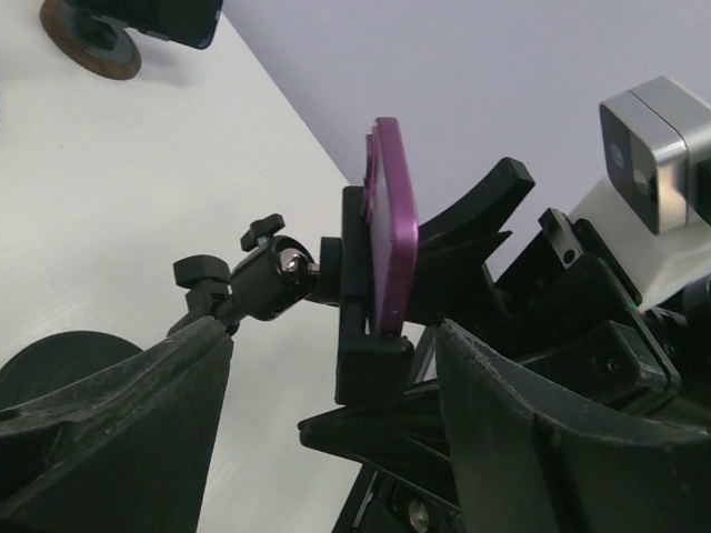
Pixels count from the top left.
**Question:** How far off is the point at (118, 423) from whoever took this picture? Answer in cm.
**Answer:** 7.8 cm or so.

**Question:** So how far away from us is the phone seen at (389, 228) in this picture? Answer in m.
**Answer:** Roughly 0.137 m from the viewpoint.

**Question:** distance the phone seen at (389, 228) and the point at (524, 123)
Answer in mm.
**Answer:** They're about 594 mm apart.

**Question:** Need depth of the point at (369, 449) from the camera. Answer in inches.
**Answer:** Close to 7.4 in.

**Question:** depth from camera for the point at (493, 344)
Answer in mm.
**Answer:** The camera is 221 mm from the point at (493, 344).

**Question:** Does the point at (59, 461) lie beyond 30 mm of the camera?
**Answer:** Yep.

